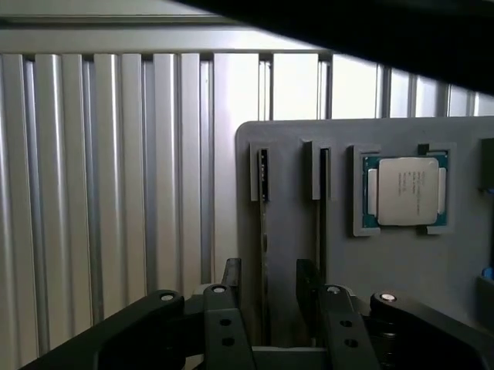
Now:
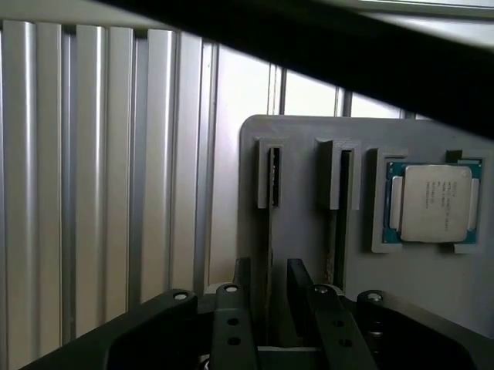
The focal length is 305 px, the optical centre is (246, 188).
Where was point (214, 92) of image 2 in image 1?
[211, 103]
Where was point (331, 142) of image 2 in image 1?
[311, 142]
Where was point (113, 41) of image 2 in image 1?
[124, 65]
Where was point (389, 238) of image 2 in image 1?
[368, 223]
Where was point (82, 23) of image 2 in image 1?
[99, 52]
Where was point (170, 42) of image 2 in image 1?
[172, 63]
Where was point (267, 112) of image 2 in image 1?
[258, 119]
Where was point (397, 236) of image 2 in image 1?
[375, 221]
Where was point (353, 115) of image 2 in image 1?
[333, 116]
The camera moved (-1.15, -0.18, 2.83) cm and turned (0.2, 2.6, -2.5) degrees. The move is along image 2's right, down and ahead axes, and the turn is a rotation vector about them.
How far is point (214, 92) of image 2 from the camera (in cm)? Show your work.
Same point in image 1: (211, 103)
Lens distortion: small
Corrected for the turn = (211, 103) rotated by (-0.2, -2.6, 2.5) degrees = (201, 102)
Disparity in x = 201 - 214 = -13 px
Pixels from centre = 201 - 246 = -45 px
Depth = (focal length · move right - pixels from centre · move ahead) / disparity = (305 · (-1.15) - (-45) · 2.83) / (-13) = (-350.75 - (-127.35)) / (-13) = -223.4 / (-13) = 17.2 cm
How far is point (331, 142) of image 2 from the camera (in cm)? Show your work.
Same point in image 1: (311, 142)
Lens distortion: small
Corrected for the turn = (311, 142) rotated by (-0.2, -2.6, 2.5) degrees = (299, 146)
Disparity in x = 299 - 331 = -32 px
Pixels from centre = 299 - 246 = 53 px
Depth = (focal length · move right - pixels from centre · move ahead) / disparity = (305 · (-1.15) - 53 · 2.83) / (-32) = (-350.75 - 149.99) / (-32) = -500.74 / (-32) = 15.6 cm
